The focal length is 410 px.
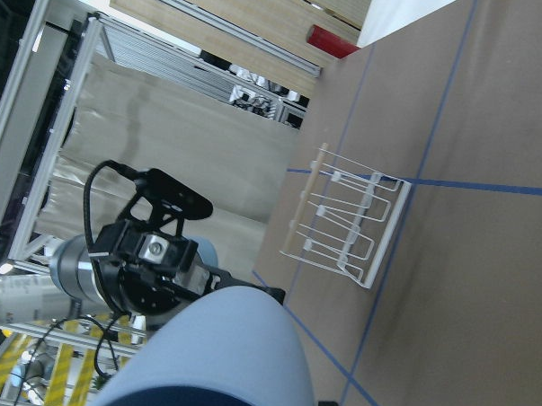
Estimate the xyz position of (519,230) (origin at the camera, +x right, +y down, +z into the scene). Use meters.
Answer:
(0.341, 0.038, 0.562)

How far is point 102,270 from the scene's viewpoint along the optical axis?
1.524 feet

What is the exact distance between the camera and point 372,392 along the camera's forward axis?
751 millimetres

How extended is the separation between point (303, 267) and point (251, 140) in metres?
1.02

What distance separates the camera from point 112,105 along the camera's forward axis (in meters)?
1.95

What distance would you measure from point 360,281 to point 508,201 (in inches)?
14.95

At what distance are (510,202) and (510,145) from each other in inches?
3.75

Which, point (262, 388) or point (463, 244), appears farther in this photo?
point (463, 244)

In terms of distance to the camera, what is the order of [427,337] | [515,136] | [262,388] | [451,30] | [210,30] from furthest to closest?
1. [210,30]
2. [451,30]
3. [427,337]
4. [515,136]
5. [262,388]

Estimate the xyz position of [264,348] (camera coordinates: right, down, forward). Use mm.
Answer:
(-2, 48, 136)

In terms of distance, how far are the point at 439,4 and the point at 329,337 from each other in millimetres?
965

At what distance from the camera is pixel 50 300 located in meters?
0.61

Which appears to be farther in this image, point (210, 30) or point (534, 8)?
point (210, 30)

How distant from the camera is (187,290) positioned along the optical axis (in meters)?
0.44

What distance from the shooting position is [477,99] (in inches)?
28.94

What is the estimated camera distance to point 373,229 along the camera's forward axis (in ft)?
3.04

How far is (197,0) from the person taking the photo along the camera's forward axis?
1.79m

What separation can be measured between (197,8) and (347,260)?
40.00 inches

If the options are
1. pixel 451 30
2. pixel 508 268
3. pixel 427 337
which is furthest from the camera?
pixel 451 30

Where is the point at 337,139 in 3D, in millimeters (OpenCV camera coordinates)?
(211, -201, 1313)

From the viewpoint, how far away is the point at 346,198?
1114 mm

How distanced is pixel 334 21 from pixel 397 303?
5.064 ft

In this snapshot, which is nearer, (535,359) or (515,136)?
(535,359)
